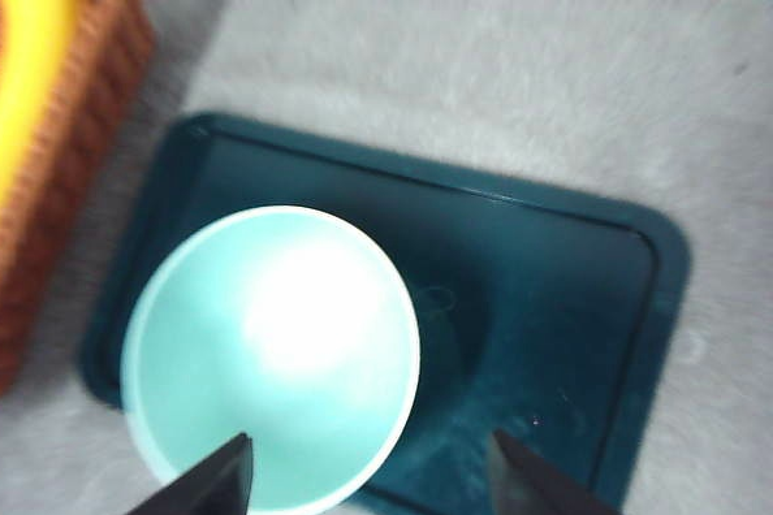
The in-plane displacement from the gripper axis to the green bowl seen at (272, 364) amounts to 4.6cm left and 5.5cm down.
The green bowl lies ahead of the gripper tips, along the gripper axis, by 15.0cm.
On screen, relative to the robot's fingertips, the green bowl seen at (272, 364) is higher.
